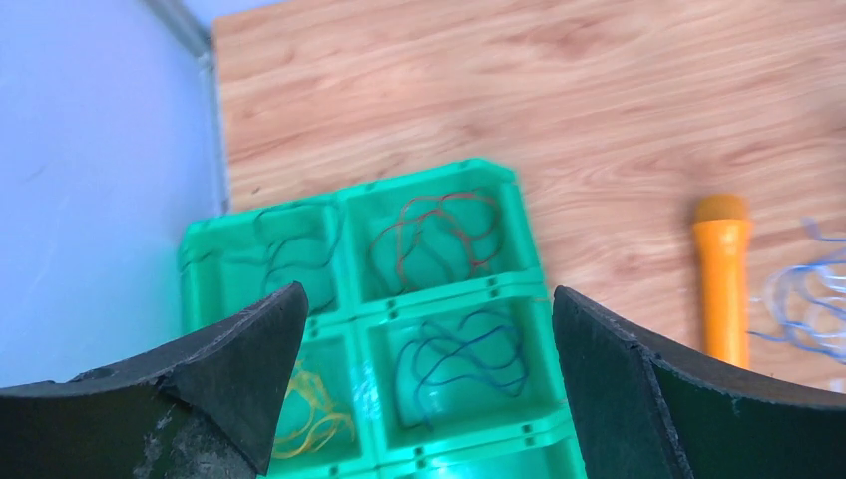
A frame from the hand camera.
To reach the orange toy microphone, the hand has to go right.
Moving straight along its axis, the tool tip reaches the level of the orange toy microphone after 18.9 cm.
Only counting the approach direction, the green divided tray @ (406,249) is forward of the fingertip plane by 20.5 cm.
